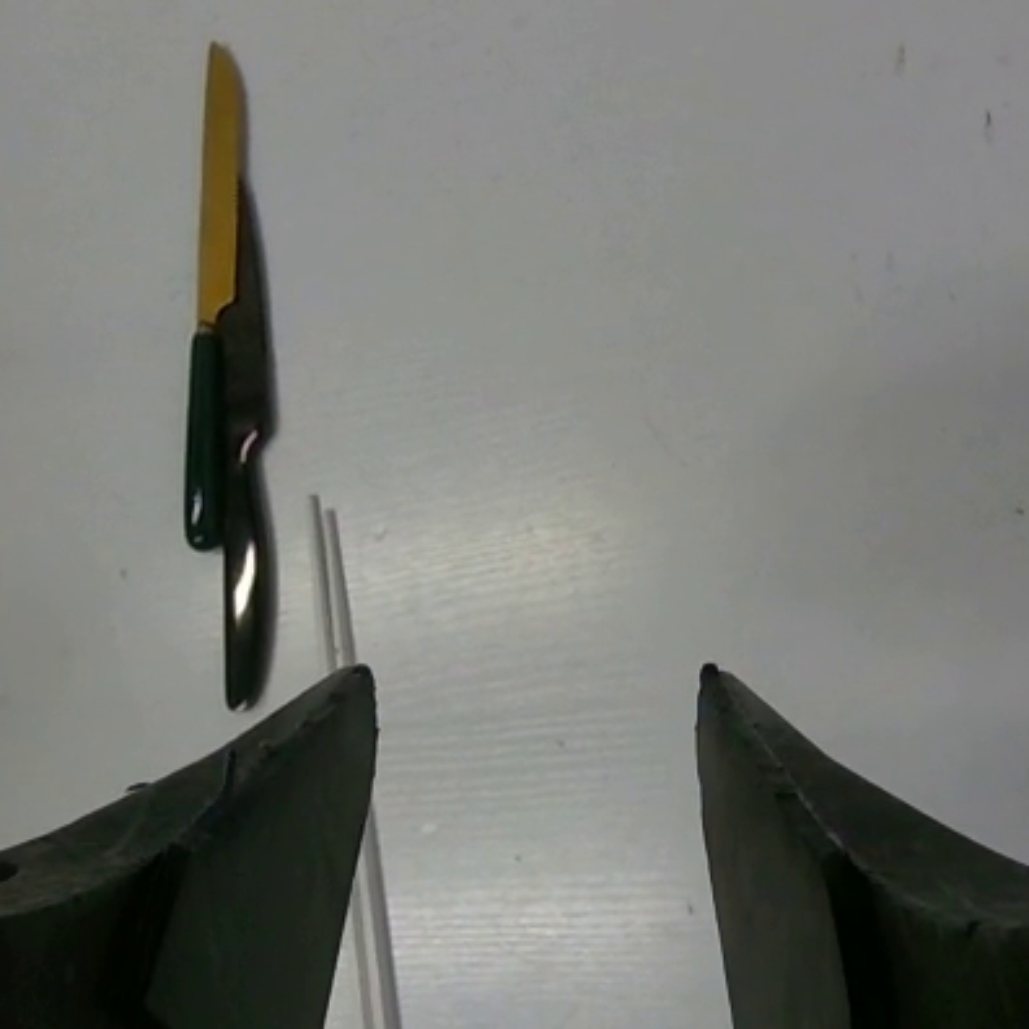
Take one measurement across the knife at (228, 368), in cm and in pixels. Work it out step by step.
Actual size ≈ 24.8 cm
Opposite edges: (228, 50), (228, 698)
Size in the image = 698 − 50 = 648 px
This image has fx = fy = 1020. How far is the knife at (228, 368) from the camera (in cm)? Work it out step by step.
Depth = focal length × actual size ÷ size in the image = 1020 × 24.8 ÷ 648 = 39.0 cm
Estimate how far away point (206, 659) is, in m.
0.38
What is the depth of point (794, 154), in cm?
33.4
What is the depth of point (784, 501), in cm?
32.9
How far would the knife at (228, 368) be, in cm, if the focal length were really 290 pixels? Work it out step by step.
Depth = focal length × actual size ÷ size in the image = 290 × 24.8 ÷ 648 = 11.1 cm
